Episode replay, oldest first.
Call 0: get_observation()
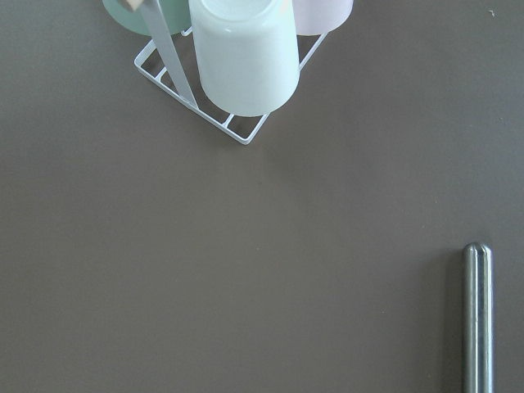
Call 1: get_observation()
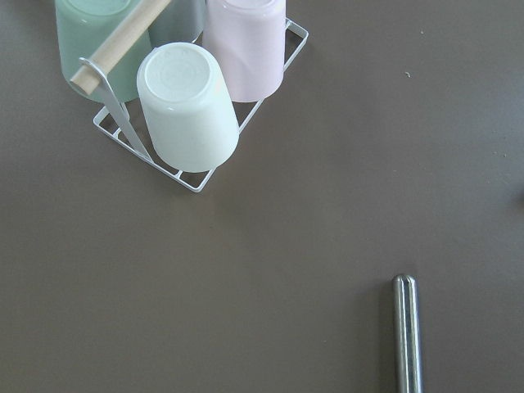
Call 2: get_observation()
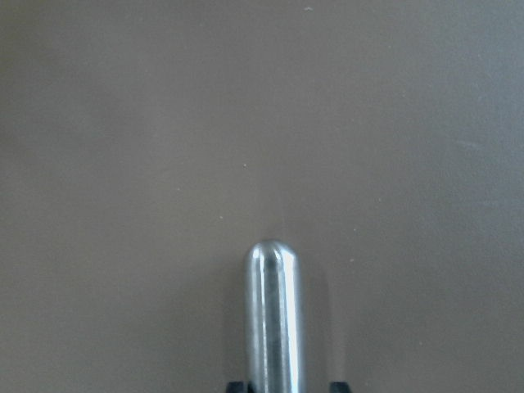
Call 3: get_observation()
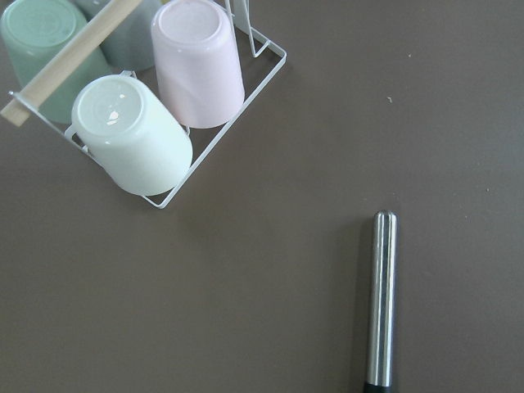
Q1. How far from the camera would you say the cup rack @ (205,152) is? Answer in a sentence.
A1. Along the camera's viewing axis, the cup rack @ (205,152) is 16.4 inches out.

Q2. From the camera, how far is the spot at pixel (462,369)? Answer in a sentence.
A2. The camera is separated from the spot at pixel (462,369) by 15.2 inches.

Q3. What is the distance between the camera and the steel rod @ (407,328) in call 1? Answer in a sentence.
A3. The steel rod @ (407,328) in call 1 lies at roughly 14.8 inches from the camera.

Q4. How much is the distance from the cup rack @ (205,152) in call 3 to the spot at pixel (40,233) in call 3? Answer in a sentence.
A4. The cup rack @ (205,152) in call 3 and the spot at pixel (40,233) in call 3 are 7.6 inches apart.

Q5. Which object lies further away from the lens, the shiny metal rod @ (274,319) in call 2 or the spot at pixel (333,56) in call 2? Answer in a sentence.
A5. Between the shiny metal rod @ (274,319) in call 2 and the spot at pixel (333,56) in call 2, the one lying at greater depth is the spot at pixel (333,56) in call 2.

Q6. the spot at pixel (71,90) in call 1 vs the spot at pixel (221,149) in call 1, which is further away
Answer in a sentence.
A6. Given the spot at pixel (71,90) in call 1 and the spot at pixel (221,149) in call 1, the farther one from the lens is the spot at pixel (71,90) in call 1.

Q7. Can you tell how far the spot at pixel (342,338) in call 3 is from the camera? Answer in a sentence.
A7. Measured from the camera, the spot at pixel (342,338) in call 3 is 15.2 inches away.

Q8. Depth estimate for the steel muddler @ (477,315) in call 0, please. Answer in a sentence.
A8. The steel muddler @ (477,315) in call 0 lies at roughly 13.0 inches from the camera.

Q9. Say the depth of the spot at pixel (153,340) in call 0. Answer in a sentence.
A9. Relative to the camera, the spot at pixel (153,340) in call 0 sits at a depth of 13.3 inches.

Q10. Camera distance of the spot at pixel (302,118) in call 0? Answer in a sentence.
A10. The spot at pixel (302,118) in call 0 is at a depth of 14.5 inches.

